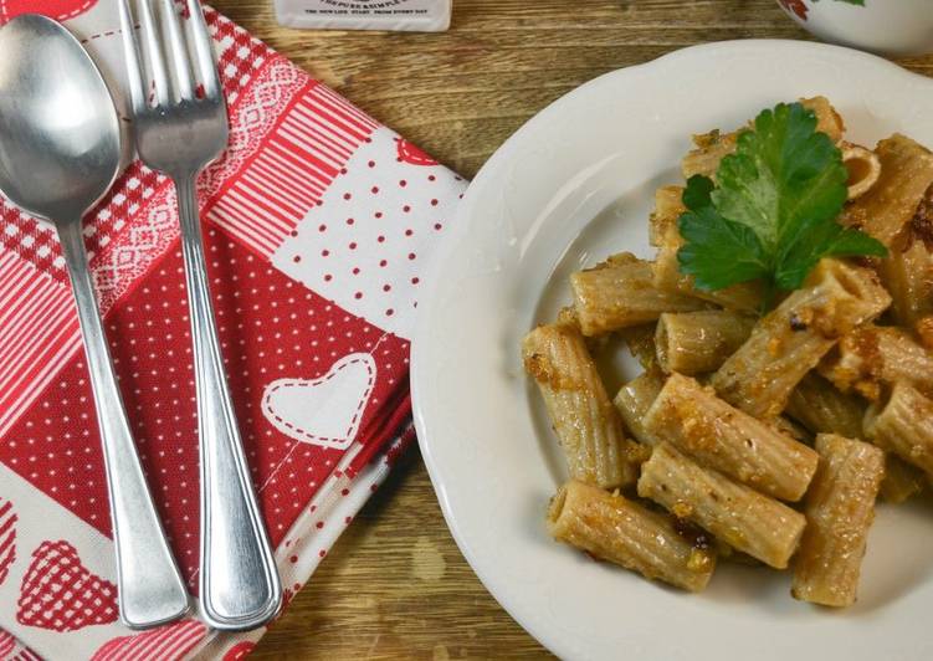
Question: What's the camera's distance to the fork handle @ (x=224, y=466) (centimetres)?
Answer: 44.4 cm

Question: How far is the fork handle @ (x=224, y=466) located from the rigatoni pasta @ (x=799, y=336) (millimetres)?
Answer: 164 mm

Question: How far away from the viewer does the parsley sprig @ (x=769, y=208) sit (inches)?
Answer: 16.4 in

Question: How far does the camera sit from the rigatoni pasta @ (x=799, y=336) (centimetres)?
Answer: 41.0 cm

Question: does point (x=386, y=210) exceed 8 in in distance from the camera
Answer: yes

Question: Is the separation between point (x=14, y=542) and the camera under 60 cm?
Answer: yes

